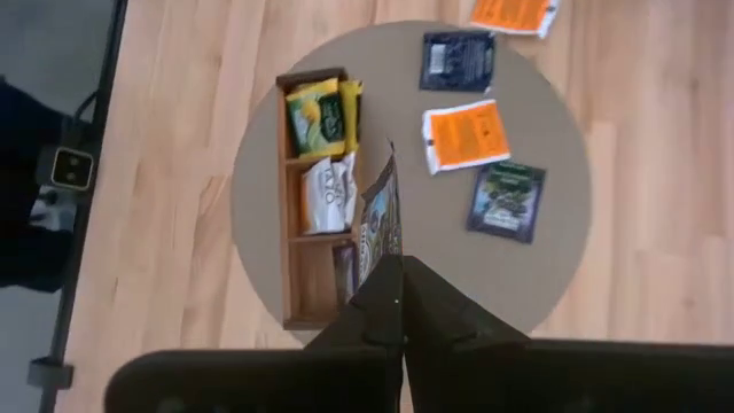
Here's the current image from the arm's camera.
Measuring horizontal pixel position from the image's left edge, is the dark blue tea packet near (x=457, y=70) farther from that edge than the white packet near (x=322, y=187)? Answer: yes
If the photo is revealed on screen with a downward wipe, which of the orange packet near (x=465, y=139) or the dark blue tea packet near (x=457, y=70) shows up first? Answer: the dark blue tea packet
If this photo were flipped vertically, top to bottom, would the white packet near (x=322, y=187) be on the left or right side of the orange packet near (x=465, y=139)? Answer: left
